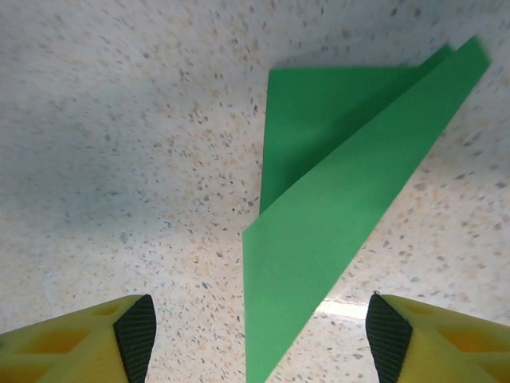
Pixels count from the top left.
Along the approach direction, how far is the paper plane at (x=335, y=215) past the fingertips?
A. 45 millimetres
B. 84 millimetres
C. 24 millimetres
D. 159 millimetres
A
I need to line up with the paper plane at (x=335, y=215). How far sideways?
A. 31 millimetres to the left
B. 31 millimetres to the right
B
